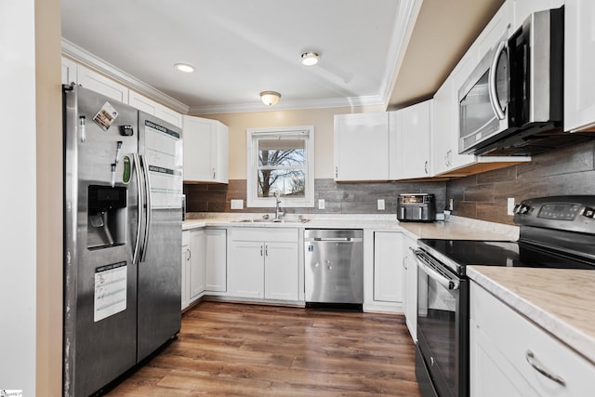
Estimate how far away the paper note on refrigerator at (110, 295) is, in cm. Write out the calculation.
Endpoints: (109, 265), (109, 316)
Physical span ≈ 30.5 cm
Apparent span = 316 − 265 = 51 px
Focal length ≈ 300 px
Distance from the camera = focal length × physical span / apparent span = 300 × 30.5 / 51 = 179.4 cm
